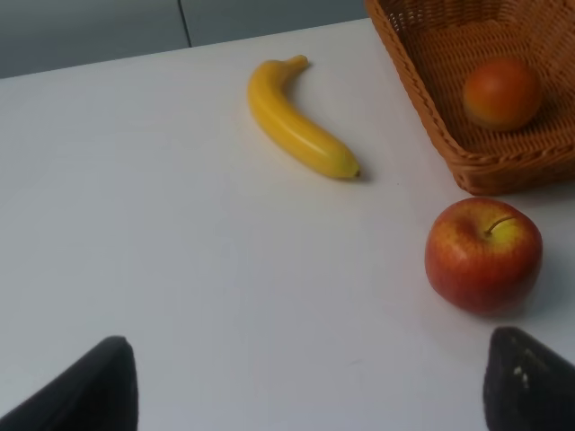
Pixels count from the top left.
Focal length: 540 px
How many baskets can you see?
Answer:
There is one basket in view.
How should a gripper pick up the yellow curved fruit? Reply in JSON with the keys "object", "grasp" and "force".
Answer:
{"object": "banana", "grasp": "close the fingers across its middle, one on each long side", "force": "gentle, to avoid bruising it"}
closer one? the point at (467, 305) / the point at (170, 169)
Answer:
point at (467, 305)
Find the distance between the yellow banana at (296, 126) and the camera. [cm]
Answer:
50.9
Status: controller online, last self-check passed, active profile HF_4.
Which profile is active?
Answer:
HF_4
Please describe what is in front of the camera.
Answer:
A banana and a red apple lie on a pale, smooth surface. At the upper right is a brown woven basket with a round orange-red item inside it. Two dark, blurry shapes, probably the gripper's fingers, show at the bottom corners.
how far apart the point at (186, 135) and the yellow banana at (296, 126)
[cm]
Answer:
12.2
